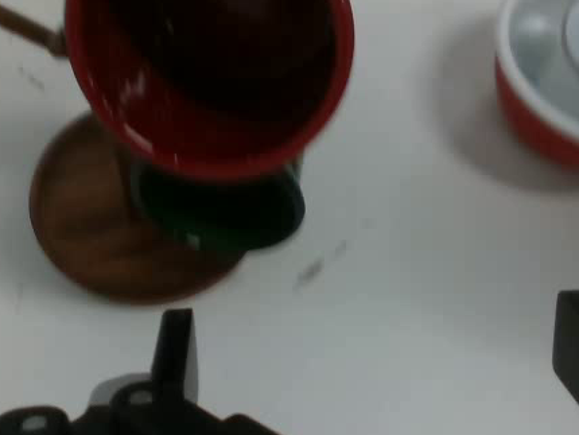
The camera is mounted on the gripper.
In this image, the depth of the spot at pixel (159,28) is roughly 0.350 m.
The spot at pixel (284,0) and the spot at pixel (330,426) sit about 0.238 m from each other.
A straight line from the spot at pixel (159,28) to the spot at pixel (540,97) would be 0.259 m long.
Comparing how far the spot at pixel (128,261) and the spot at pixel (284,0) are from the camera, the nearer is the spot at pixel (284,0).
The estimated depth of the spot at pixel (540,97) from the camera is 0.506 m.
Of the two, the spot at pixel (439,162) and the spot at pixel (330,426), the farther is the spot at pixel (439,162).
